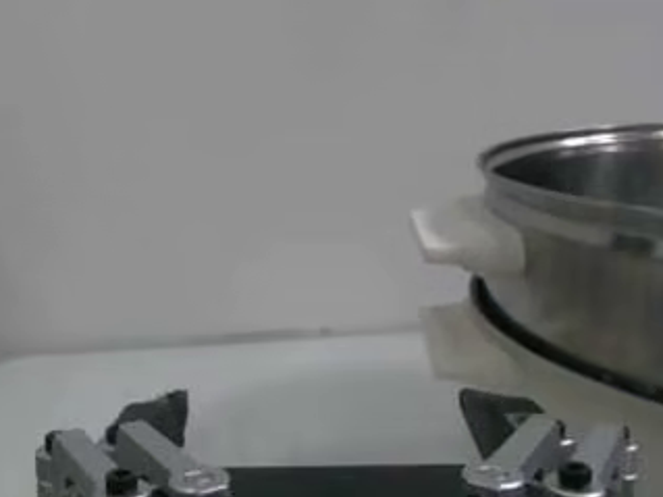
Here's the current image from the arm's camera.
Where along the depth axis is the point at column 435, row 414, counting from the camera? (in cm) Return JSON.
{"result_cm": 55.0}

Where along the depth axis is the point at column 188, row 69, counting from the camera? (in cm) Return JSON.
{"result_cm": 62.9}

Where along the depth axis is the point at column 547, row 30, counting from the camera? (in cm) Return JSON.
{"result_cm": 64.0}

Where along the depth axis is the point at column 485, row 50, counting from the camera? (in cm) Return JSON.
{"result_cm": 64.2}

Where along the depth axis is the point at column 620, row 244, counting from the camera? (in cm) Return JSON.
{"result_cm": 26.1}

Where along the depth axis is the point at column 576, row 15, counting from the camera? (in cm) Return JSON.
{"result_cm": 63.8}

